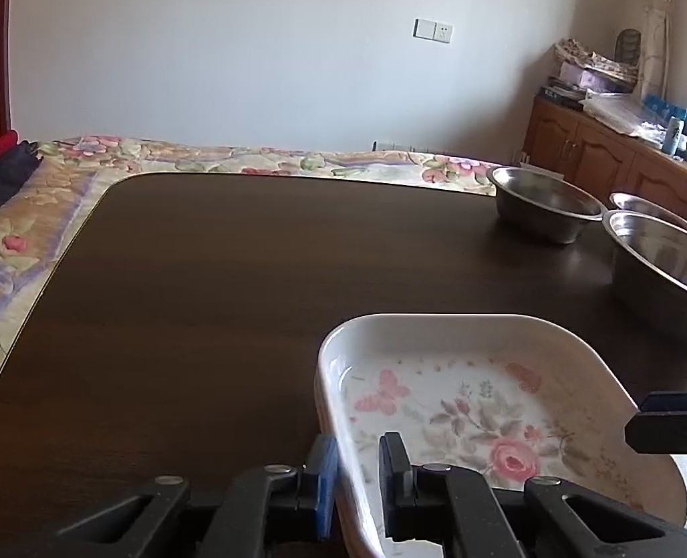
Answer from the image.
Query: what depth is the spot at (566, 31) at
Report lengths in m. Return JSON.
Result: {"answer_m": 2.00}
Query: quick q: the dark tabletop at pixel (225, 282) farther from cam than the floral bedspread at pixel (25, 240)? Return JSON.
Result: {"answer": false}
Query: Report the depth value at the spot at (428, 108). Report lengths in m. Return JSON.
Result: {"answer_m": 2.14}
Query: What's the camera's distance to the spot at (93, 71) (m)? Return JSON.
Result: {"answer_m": 1.76}
